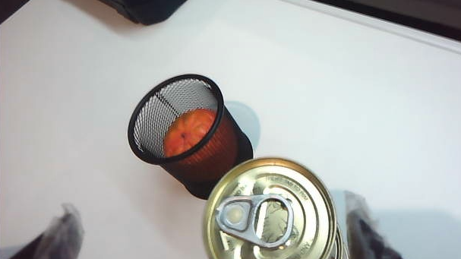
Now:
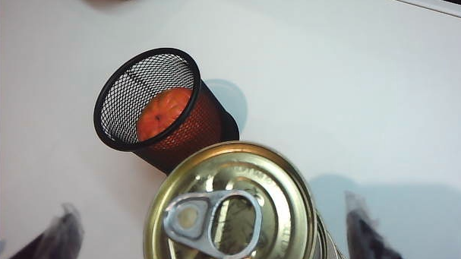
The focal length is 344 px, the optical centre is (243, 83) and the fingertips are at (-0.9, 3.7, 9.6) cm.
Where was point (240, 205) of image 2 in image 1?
[276, 206]
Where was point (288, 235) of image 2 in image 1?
[314, 228]
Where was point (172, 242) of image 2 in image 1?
[224, 234]
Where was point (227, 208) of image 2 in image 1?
[265, 208]
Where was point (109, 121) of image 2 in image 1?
[140, 137]
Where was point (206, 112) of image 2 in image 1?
[226, 132]
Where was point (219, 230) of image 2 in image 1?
[260, 224]
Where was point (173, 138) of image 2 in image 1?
[198, 154]
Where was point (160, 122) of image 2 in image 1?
[185, 140]
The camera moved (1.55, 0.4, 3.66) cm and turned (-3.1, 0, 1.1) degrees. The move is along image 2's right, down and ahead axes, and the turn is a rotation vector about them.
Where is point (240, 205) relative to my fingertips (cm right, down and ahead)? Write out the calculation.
Same point in image 1: (276, 206)
Lens distortion: small
With the camera's turn undone = (276, 206) rotated by (3.1, 0, -1.1) degrees = (278, 185)
Shift in x = 278 − 240 = 38 px
Pixels from centre = 278 − 243 = 35 px
Depth = (focal length × move right − pixels from centre × move ahead) ÷ shift = (344 × 1.55 − 35 × 3.66) ÷ 38 = (533.2 − 128.1) ÷ 38 = 405.1 ÷ 38 = 10.7 cm
Right of the camera = (x − centre x) × depth ÷ focal length = (240 − 243) × 10.7 ÷ 344 = -0.1 cm
Down from the camera = (y − centre y) × depth ÷ focal length = (205 − 83) × 10.7 ÷ 344 = 3.8 cm
Offset = (right, down, depth) − fingertips = (-0.1, 3.8, 10.7) − (-0.9, 3.7, 9.6) = (0.8, 0.1, 1.1) cm
Is that point where the fingertips would close? maybe
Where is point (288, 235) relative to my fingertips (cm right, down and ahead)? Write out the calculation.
Same point in image 1: (314, 228)
Lens distortion: small
With the camera's turn undone = (314, 228) rotated by (3.1, 0, -1.1) degrees = (315, 205)
Shift in y = 205 − 235 = -30 px
Pixels from centre = 205 − 83 = 122 px
Depth = (focal length × move down − pixels from centre × move ahead) ÷ shift = (344 × 0.4 − 122 × 3.66) ÷ (-30) = (137.6 − 446.52) ÷ (-30) = -308.92 ÷ (-30) = 10.3 cm
Right of the camera = (x − centre x) × depth ÷ focal length = (288 − 243) × 10.3 ÷ 344 = 1.3 cm
Down from the camera = (y − centre y) × depth ÷ focal length = (235 − 83) × 10.3 ÷ 344 = 4.6 cm
Offset = (right, down, depth) − fingertips = (1.3, 4.6, 10.3) − (-0.9, 3.7, 9.6) = (2.2, 0.9, 0.7) cm
Is that point where the fingertips would close? maybe
